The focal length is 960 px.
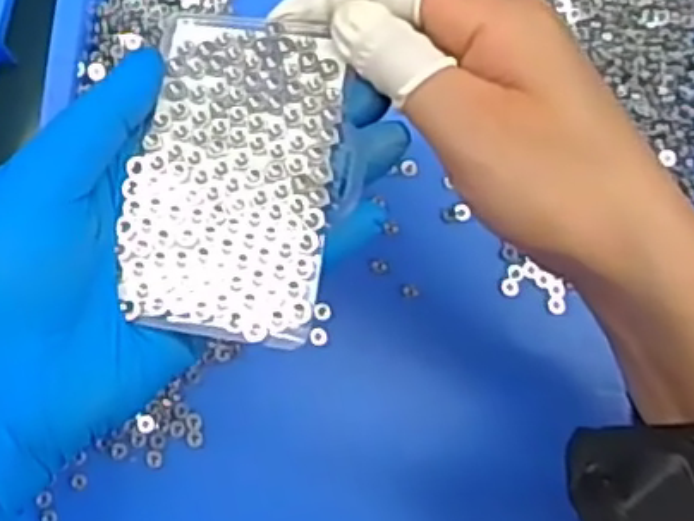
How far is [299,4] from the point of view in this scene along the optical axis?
0.940ft

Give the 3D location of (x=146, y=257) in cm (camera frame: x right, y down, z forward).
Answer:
(-5.8, -0.1, 27.1)

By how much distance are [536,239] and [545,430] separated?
0.516ft

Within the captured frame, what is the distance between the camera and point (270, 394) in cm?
40.3

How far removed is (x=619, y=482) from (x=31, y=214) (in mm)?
177

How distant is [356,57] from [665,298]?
0.105 m

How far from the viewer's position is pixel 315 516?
40.4 centimetres

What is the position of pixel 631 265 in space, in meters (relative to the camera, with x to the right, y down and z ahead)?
(0.073, 0.000, 0.273)

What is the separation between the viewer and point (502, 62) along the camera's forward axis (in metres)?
0.264

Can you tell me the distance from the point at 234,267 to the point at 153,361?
0.115 feet

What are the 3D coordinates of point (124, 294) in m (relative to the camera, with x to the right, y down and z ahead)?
(-0.063, 0.010, 0.268)

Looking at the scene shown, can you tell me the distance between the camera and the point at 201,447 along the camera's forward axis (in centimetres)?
39.6

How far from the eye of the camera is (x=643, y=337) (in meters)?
0.301

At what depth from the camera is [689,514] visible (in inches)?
11.79

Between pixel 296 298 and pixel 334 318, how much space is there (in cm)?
14.6

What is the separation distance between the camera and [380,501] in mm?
408

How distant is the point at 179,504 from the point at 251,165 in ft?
0.585

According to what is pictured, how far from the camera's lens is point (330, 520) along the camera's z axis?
0.405 meters
